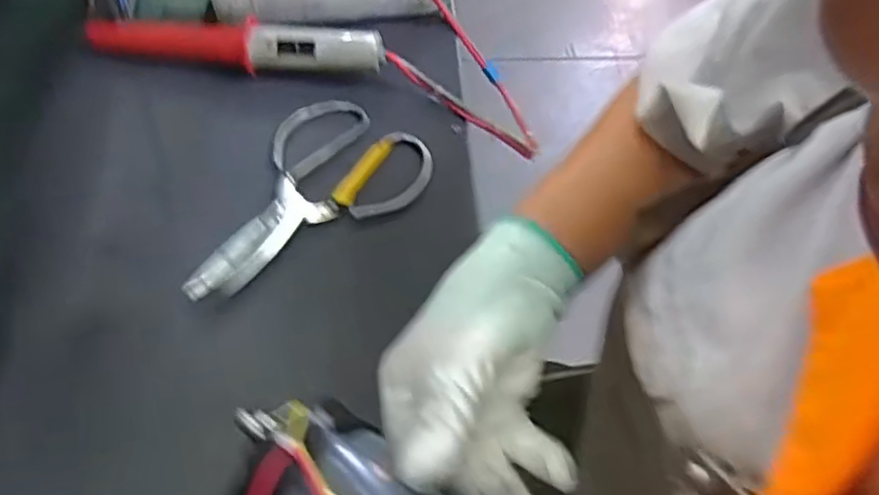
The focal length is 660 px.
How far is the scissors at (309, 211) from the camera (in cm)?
48.0
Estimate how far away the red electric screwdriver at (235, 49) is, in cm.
55.1
